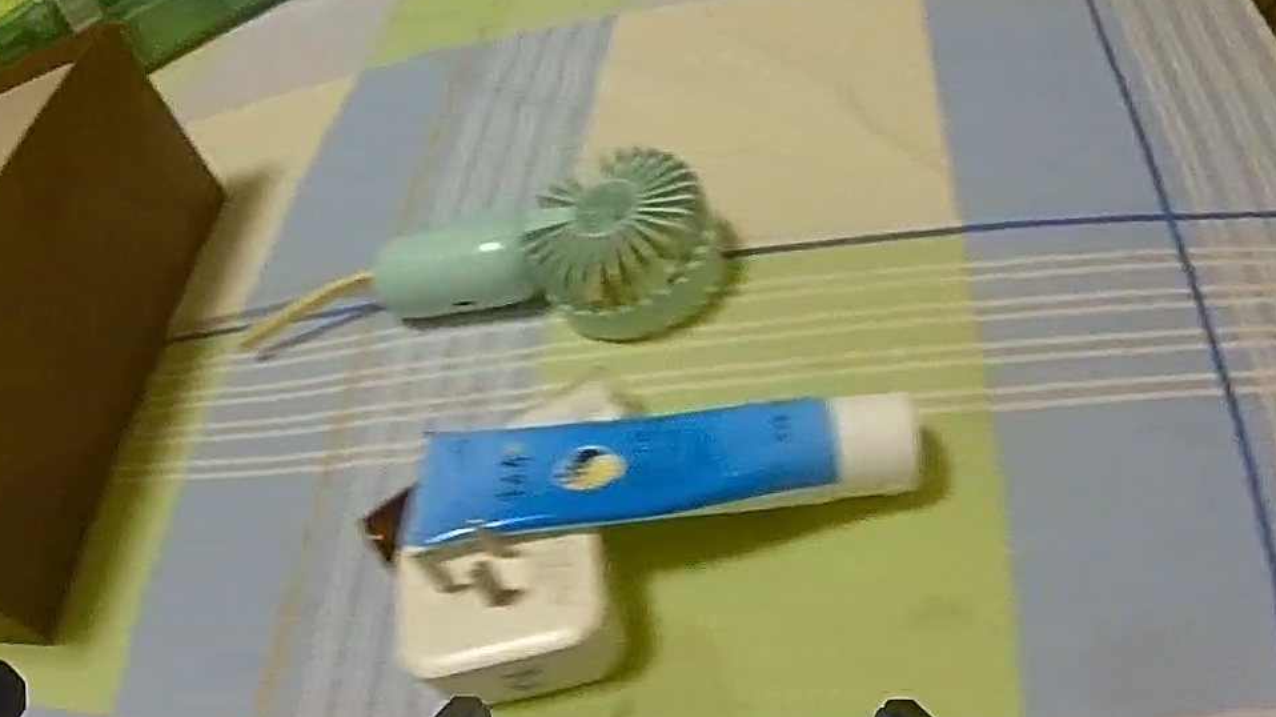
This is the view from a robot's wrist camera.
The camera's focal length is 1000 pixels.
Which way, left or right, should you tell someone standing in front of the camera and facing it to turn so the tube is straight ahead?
Left
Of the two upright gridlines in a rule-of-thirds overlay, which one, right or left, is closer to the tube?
Right
